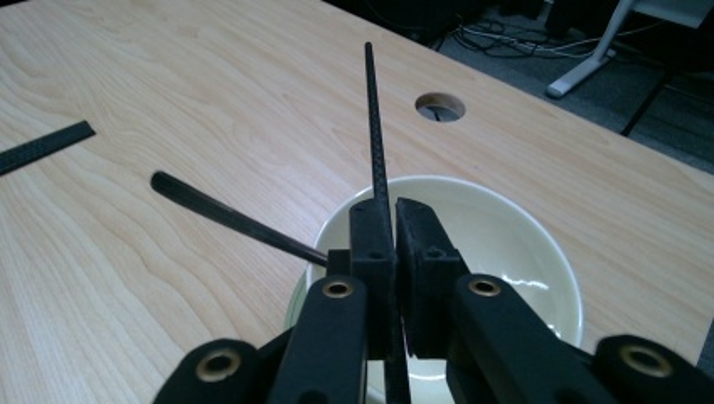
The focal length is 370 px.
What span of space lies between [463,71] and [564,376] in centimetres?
40.5

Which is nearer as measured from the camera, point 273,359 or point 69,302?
point 273,359

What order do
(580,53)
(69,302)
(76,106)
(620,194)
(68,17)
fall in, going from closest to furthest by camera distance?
(69,302), (620,194), (76,106), (68,17), (580,53)

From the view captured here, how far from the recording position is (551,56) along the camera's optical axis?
1.706 metres

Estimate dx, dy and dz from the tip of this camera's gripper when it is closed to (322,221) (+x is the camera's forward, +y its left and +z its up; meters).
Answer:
(0.158, 0.034, -0.008)

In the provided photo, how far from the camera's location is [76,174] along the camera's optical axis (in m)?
0.297

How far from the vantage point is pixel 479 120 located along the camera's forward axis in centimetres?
35.1

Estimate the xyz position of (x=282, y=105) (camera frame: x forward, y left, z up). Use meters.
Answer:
(0.361, 0.073, 0.095)

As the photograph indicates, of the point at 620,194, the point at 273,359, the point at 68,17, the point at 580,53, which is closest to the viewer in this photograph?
the point at 273,359

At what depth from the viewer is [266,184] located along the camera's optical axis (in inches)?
11.55

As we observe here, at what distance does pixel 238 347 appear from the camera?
2.30 inches

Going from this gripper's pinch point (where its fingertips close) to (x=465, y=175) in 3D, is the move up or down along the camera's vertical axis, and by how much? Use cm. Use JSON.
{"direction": "up", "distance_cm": 2.8}

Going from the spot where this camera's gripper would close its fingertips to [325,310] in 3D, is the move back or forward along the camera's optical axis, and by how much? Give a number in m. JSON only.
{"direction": "back", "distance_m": 0.050}

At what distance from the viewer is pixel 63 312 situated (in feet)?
0.731

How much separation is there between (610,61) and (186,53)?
1.926m

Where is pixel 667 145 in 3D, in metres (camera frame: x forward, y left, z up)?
(1.321, -1.132, 0.204)

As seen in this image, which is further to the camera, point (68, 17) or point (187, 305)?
point (68, 17)

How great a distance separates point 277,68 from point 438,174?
224mm

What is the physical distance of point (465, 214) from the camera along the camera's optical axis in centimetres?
20.9

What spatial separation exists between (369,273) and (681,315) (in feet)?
0.852

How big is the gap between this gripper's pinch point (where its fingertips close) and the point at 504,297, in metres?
0.051

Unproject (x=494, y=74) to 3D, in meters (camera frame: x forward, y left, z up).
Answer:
(1.597, -0.603, 0.555)

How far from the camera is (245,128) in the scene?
1.105 ft

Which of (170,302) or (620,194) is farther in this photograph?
(620,194)

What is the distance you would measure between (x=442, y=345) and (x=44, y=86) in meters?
0.478

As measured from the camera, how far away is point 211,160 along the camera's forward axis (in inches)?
12.17

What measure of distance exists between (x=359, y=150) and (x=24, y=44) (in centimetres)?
43.6
